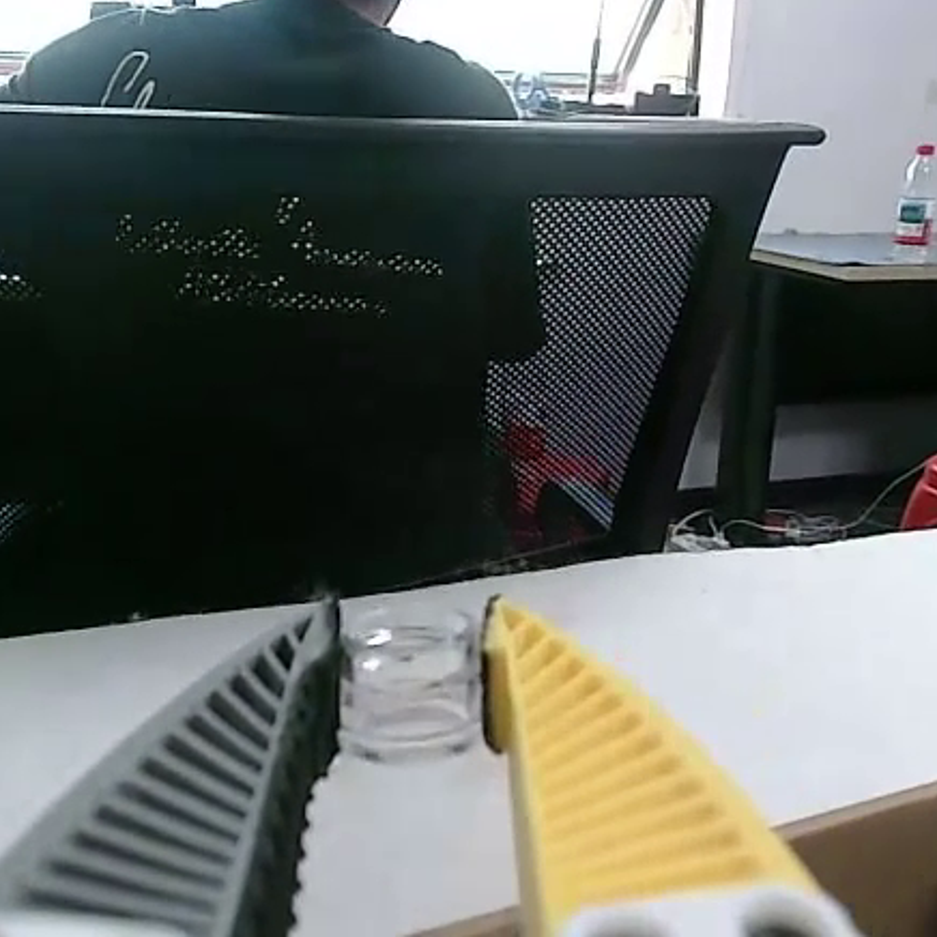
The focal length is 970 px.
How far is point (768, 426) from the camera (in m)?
1.991
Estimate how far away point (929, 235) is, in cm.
173.1
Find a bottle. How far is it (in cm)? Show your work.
Position in the image: (918, 194)
Opposite edges: (912, 246), (923, 144)
Size in the image = √((923 − 912)² + (246 − 144)²) = 103 px
Real size ≈ 17.7 cm
Depth = focal length × real size / size in the image = 970 × 17.7 / 103 = 166.7 cm
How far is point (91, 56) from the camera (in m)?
0.567
